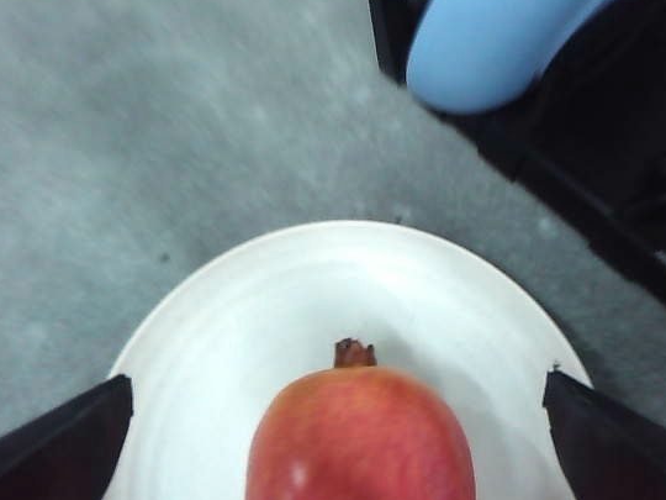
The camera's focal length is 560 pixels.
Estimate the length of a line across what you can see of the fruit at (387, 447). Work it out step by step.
Actual size ≈ 6.6 cm
Edges: (252, 447), (468, 447)
Apparent size = 468 - 252 = 216 px
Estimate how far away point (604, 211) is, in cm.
22.5
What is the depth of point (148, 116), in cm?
31.9
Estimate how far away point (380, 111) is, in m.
0.293
